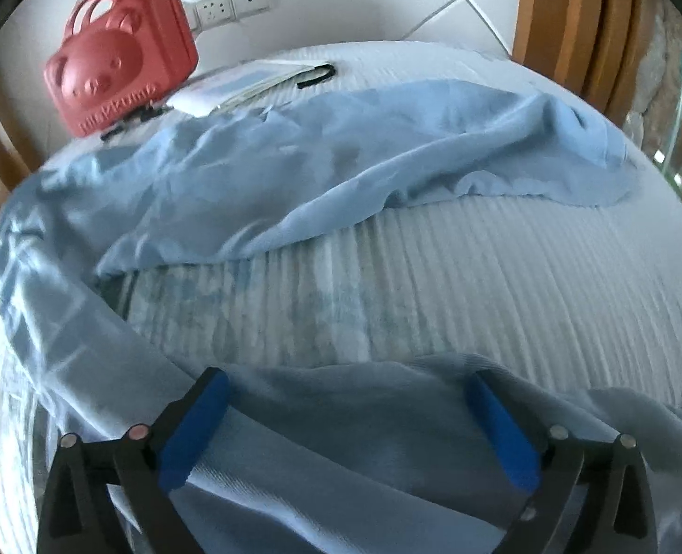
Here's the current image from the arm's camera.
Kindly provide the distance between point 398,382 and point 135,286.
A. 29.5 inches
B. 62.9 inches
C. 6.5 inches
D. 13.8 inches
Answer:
C.
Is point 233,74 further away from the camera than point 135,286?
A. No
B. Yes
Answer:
B.
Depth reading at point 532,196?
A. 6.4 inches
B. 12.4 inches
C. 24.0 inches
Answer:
A.
